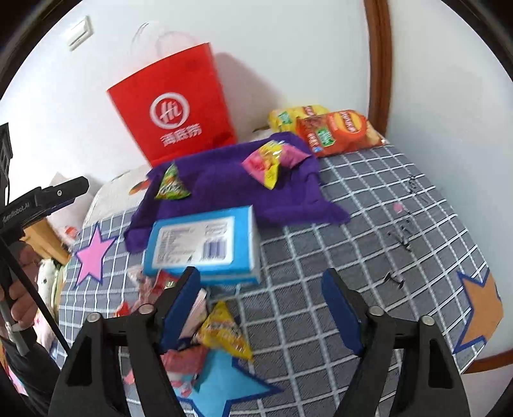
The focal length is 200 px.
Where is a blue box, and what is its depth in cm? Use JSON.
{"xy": [205, 243], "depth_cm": 23.4}
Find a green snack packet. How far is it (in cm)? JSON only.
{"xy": [171, 184], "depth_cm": 35.4}
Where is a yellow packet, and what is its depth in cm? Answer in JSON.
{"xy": [224, 333], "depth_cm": 18.7}
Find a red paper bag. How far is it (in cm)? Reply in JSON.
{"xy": [176, 106], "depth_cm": 33.1}
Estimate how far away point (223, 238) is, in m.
0.233
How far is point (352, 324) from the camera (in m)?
0.067
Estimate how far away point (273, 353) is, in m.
0.188
